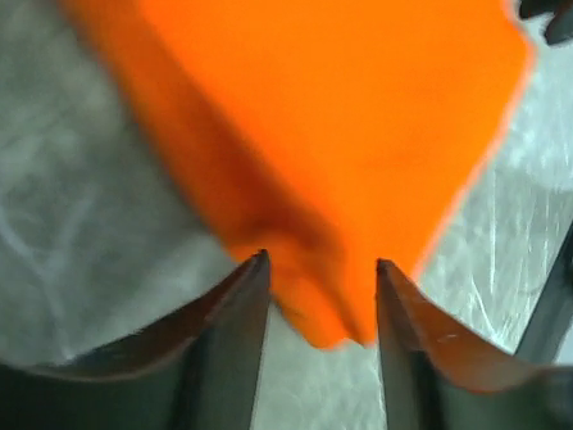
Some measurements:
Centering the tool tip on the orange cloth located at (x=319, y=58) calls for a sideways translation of 0.2 centimeters to the left.
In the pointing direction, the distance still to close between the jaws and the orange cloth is 5.9 centimeters.
